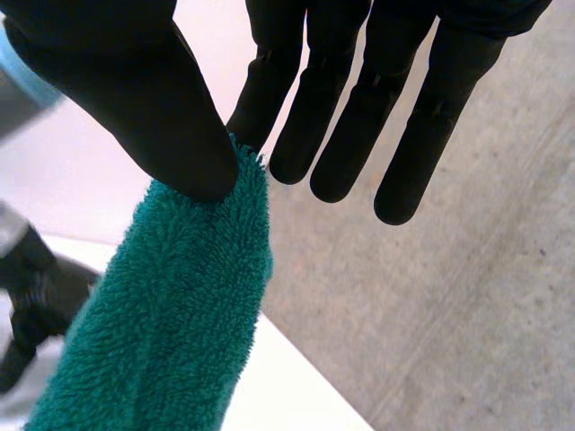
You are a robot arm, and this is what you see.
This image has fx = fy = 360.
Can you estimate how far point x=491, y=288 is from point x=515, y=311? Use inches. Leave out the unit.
1.8
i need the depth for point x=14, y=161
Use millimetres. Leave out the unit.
596
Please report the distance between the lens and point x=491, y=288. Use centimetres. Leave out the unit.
59.0
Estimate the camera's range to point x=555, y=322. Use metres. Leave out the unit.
0.530
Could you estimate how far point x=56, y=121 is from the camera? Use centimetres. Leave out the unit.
60.9
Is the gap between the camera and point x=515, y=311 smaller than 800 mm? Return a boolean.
true
